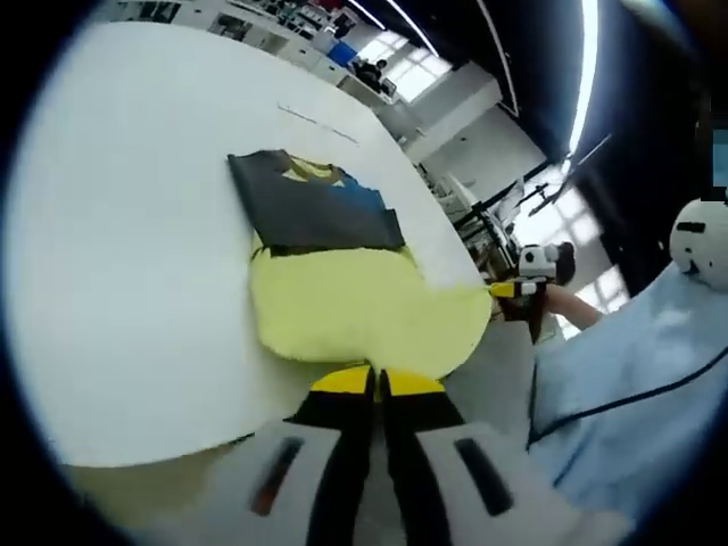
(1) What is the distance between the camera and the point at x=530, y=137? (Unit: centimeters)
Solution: roughly 359.1 cm
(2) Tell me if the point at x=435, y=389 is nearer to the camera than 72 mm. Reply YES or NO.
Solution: NO
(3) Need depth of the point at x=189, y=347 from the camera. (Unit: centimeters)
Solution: roughly 14.5 cm
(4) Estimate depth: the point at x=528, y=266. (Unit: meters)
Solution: roughly 0.412 m
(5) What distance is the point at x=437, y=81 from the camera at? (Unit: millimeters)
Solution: roughly 4012 mm
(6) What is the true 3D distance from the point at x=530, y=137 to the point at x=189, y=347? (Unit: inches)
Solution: roughly 218.3 in
